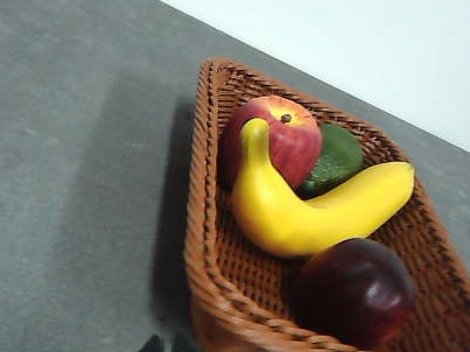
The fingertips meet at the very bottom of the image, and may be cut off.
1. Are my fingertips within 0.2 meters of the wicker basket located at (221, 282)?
yes
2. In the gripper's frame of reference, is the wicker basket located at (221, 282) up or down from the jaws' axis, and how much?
Move 0.034 meters down.
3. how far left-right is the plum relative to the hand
Estimate: 0.098 meters to the right.
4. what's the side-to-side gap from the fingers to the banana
Roughly 0.079 meters to the right for the banana.
